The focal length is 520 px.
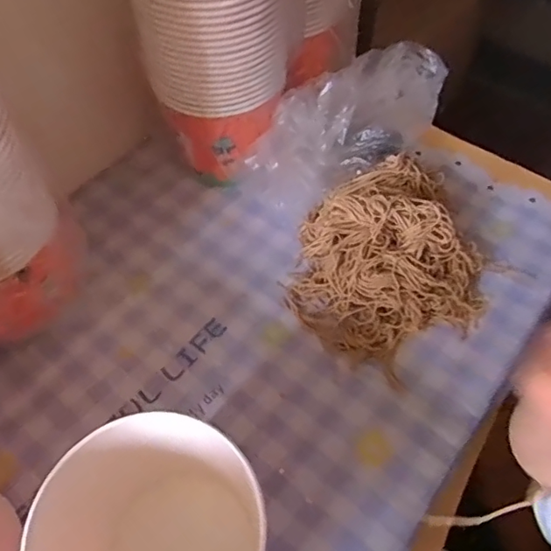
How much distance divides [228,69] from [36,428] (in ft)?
1.403

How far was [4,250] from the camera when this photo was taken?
0.456 meters

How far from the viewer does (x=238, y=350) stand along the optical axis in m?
0.584

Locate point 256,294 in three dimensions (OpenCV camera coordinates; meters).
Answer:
(-0.023, 0.023, 0.624)

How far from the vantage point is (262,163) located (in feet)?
2.000

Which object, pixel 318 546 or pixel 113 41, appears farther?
pixel 113 41

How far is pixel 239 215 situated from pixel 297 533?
1.249 ft

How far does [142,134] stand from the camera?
0.750 metres

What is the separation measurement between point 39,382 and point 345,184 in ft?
1.416

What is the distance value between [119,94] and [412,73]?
0.405 metres

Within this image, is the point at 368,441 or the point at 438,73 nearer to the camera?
the point at 368,441

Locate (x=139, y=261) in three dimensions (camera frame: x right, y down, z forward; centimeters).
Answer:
(-16.9, -1.8, 64.6)

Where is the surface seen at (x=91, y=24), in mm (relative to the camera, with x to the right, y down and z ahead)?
(-228, -311, 643)

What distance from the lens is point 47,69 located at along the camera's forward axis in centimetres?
67.7

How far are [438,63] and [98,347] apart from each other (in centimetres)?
59.6

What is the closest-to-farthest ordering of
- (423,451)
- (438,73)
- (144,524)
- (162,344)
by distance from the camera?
(144,524) → (423,451) → (162,344) → (438,73)

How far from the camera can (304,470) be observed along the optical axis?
51.0 centimetres

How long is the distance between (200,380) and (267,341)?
8.6cm

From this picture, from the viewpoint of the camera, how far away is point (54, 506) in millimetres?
437

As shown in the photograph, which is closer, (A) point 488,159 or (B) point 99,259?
(B) point 99,259

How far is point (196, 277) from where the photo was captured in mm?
633

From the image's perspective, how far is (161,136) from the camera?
0.753 metres

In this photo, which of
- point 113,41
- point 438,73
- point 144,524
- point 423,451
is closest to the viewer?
point 144,524
